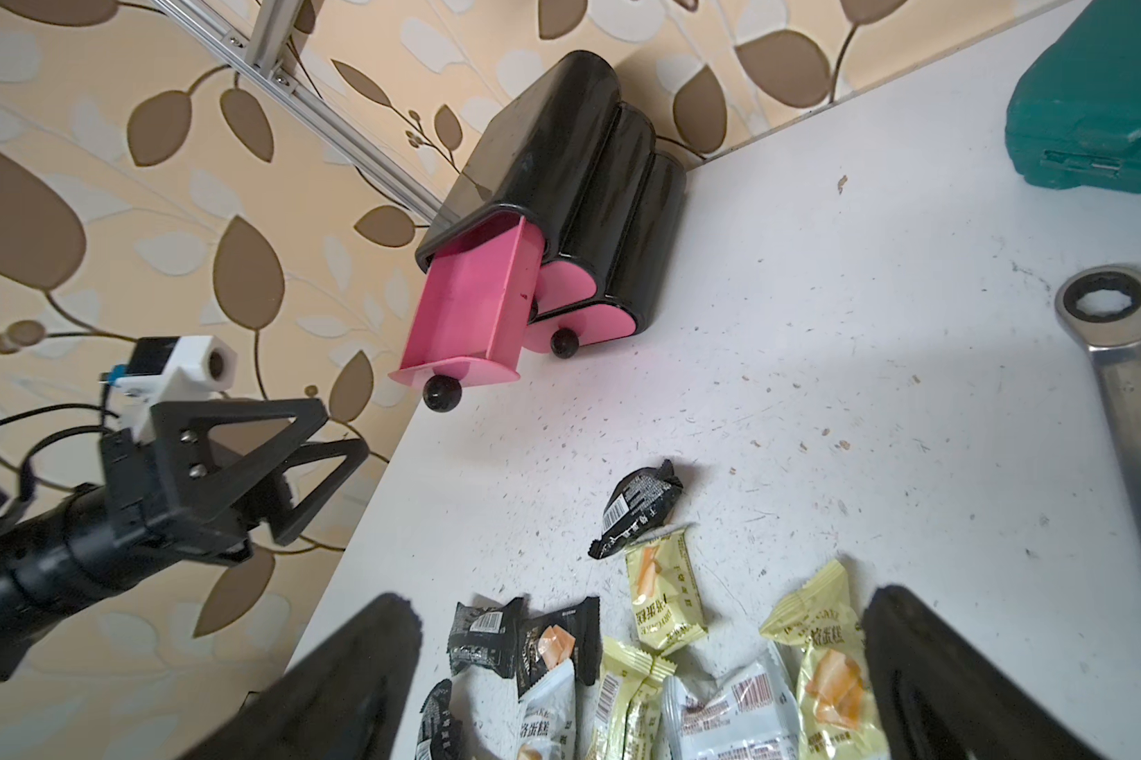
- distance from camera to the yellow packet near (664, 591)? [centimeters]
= 29.8
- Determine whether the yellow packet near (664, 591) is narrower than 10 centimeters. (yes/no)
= yes
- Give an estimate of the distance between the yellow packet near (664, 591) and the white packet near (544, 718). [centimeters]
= 11.1
